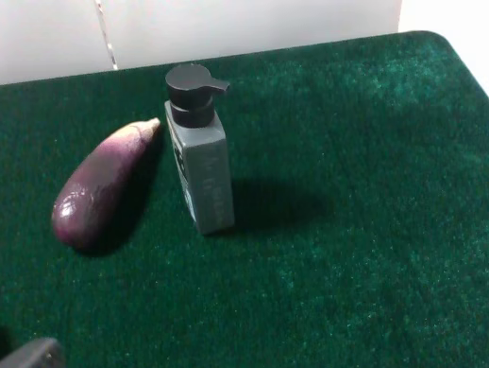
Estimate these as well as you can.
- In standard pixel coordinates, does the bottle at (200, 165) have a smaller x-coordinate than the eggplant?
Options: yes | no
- no
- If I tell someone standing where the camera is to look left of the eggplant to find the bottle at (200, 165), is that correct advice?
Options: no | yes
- no
